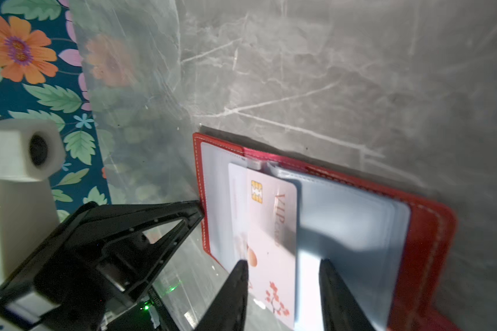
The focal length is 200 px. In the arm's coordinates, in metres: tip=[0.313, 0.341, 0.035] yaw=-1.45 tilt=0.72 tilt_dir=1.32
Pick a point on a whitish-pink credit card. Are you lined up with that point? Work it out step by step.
Whitish-pink credit card: pixel (270, 230)
Going straight down, the gripper lands at: (300, 250)
Error right in the picture ≈ -0.021 m
Error up in the picture ≈ 0.004 m
Picture right, in the arm's axes = (cos(yaw), sin(yaw)) = (cos(-1.45), sin(-1.45)) = (0.121, -0.993)
Picture up, in the arm's axes = (-sin(yaw), cos(yaw)) = (0.993, 0.121)
Move = error right · picture right + error up · picture up = -0.021 · (0.121, -0.993) + 0.004 · (0.993, 0.121) = (0.001, 0.021) m
Target = tip + move = (0.313, 0.341) + (0.001, 0.021) = (0.314, 0.362) m
Distance to move = √(0.001² + 0.021²) = 0.021 m
Lined up (within 0.02 m)? 0.021 ≥ 0.02, so no
